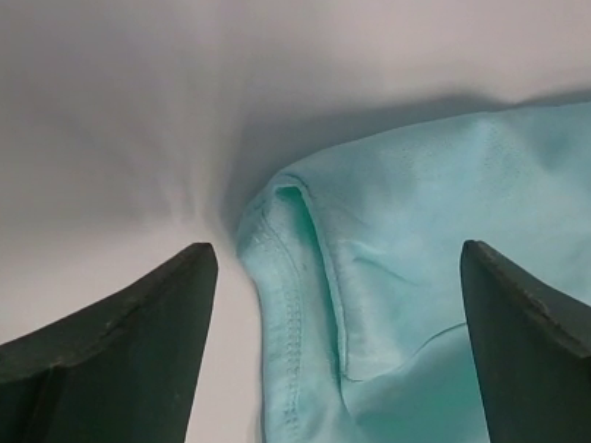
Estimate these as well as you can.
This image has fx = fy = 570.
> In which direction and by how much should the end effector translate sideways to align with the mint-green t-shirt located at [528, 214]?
7.3 centimeters to the right
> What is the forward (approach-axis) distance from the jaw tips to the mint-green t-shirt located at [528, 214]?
5.0 centimeters
